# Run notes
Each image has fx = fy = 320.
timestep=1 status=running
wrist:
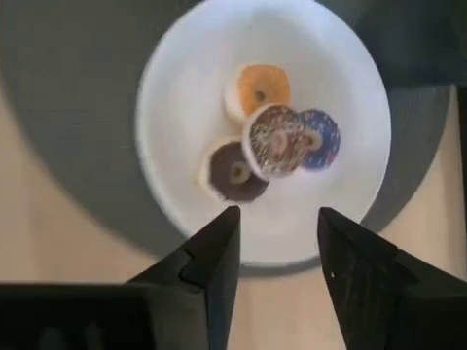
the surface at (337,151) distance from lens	233 millimeters.
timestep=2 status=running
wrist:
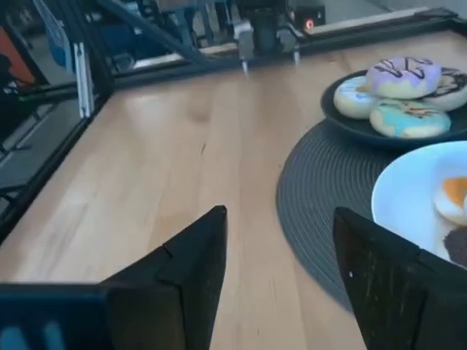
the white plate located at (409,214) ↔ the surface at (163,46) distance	568 millimeters.
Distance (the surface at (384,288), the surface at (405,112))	315 millimeters.
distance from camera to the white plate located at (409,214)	275 millimeters.
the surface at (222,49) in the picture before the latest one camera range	226 millimeters.
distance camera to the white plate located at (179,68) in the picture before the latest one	213 millimeters.
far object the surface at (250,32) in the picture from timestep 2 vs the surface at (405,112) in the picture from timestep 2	The surface at (250,32) in the picture from timestep 2.
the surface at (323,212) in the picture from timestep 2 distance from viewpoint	305 millimeters.
